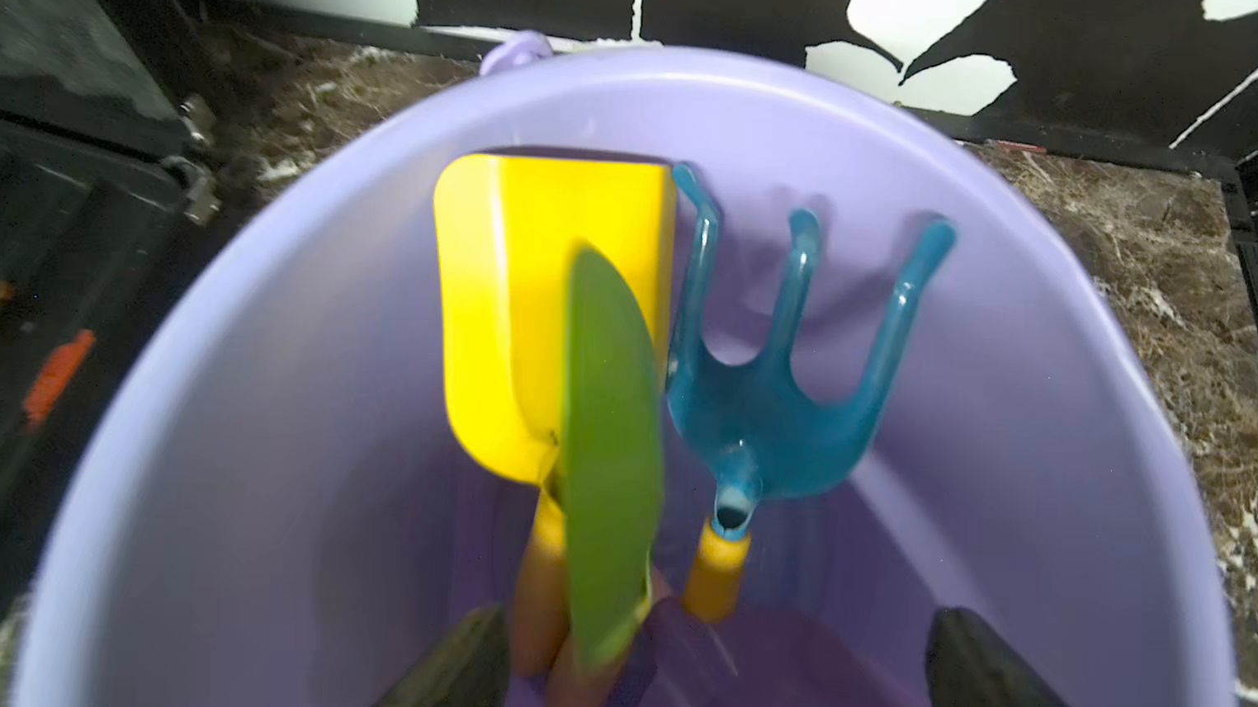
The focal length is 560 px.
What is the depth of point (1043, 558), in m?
0.14
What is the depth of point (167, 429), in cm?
9.8
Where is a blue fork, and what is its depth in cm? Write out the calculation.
Position in the image: (777, 446)
Edge pixels: (726, 616), (812, 213)
Apparent size = √((812 − 726)² + (616 − 213)²) = 412 px
Real size ≈ 13.5 cm
Depth = focal length × real size / apparent size = 560 × 13.5 / 412 = 18.3 cm
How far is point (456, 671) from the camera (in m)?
0.08
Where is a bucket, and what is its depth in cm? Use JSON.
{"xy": [281, 535], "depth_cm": 12.1}
